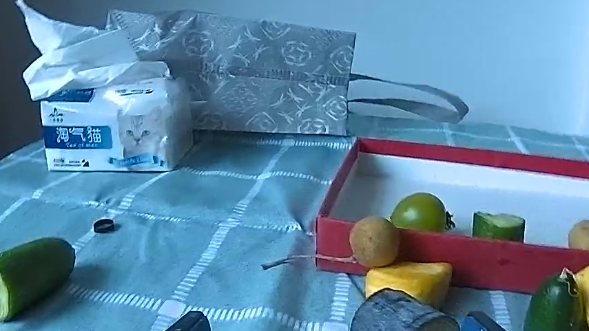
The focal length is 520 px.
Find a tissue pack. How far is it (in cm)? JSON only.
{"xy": [114, 130], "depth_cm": 42.4}
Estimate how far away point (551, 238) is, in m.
0.358
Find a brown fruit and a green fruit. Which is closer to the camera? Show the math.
Brown fruit: at (375, 241), depth ≈ 26.3 cm
Green fruit: at (552, 317), depth ≈ 23.0 cm
Comparison: 23.0 < 26.3
Answer: green fruit
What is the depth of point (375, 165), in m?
0.459
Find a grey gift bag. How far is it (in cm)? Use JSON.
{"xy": [266, 89], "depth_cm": 54.9}
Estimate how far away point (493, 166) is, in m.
0.448
